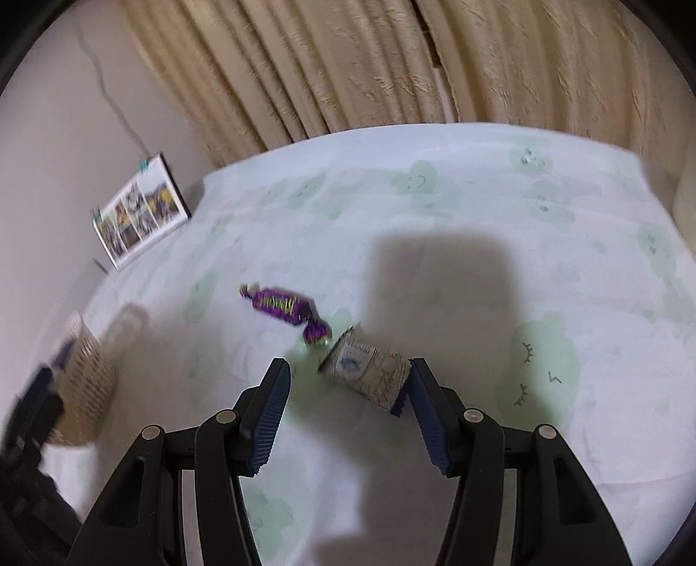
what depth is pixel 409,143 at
~24.7 centimeters
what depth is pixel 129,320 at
~27.8 centimeters
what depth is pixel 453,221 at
~17.7 centimeters
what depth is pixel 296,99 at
~63.2 centimeters
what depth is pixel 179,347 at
~20.1 centimeters
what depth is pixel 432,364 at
~12.3 centimeters
